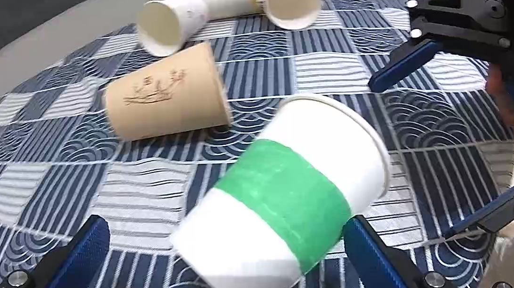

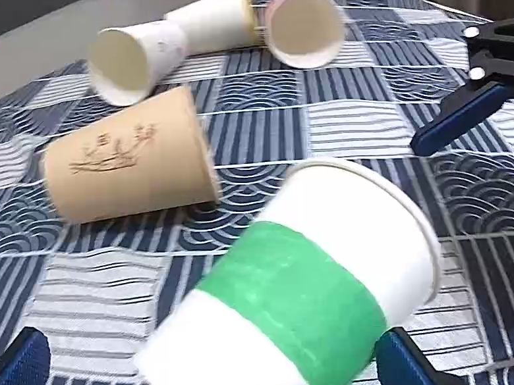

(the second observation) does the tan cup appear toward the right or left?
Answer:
left
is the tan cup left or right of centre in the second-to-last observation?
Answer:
left
